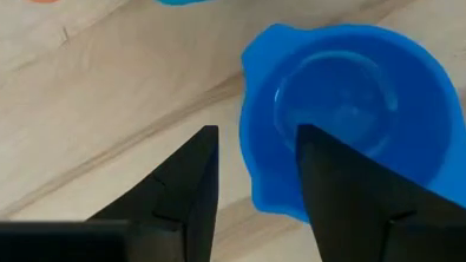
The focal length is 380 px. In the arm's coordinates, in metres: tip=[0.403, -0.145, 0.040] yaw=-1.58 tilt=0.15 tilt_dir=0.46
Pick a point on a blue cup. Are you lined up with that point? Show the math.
Blue cup: at (345, 78)
Where the gripper would land: (254, 102)
Offset right in the image ≈ 0.029 m
Offset up in the image ≈ 0.014 m
Image right, in the arm's axes = (cos(yaw), sin(yaw)) = (cos(-1.58), sin(-1.58)) = (-0.009, -1.000)
Image up, in the arm's axes = (-sin(yaw), cos(yaw)) = (1.000, -0.009)
Move = offset right × image right + offset up × image up = 0.029 × (-0.009, -1.000) + 0.014 × (1.000, -0.009) = (0.014, -0.029) m
Target = tip + move = (0.403, -0.145) + (0.014, -0.029) = (0.417, -0.174) m
Length of the move = √(0.014² + (-0.029)²) = 0.032 m
Lined up (within 0.02 m)? 0.032 ≥ 0.02, so no
